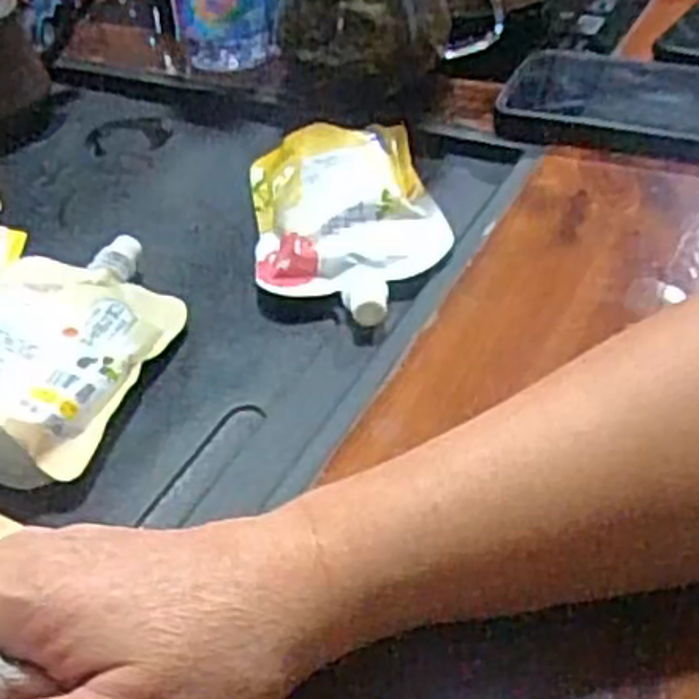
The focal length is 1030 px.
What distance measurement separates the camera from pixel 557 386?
32.9cm

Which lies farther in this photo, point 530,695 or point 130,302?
point 130,302

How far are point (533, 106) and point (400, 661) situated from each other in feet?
1.132

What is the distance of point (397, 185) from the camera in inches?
20.49

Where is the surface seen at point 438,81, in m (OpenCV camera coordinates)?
(0.050, -0.153, 0.603)

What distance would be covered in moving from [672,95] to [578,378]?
299 mm

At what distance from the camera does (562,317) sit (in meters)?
0.446

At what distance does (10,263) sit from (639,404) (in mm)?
302

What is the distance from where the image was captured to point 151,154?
1.974 ft

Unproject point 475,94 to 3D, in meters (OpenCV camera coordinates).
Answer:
(0.071, -0.146, 0.603)

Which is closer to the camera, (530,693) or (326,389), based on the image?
(530,693)

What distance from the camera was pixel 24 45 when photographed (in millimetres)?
621

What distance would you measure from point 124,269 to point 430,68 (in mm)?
231

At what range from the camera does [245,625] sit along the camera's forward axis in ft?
0.866

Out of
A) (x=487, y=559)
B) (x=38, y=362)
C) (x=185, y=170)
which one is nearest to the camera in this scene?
(x=487, y=559)

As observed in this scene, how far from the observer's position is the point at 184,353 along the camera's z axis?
462 mm

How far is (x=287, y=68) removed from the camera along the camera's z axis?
1.953ft

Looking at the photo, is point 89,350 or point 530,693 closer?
point 530,693

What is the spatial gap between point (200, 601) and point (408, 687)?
0.081 metres

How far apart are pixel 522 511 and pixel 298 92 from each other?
1.219 ft

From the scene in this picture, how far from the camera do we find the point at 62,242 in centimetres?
51.7

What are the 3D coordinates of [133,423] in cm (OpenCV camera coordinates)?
(-9.2, 3.1, 43.2)

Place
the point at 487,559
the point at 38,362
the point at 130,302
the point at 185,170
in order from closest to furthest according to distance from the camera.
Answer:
the point at 487,559 → the point at 38,362 → the point at 130,302 → the point at 185,170
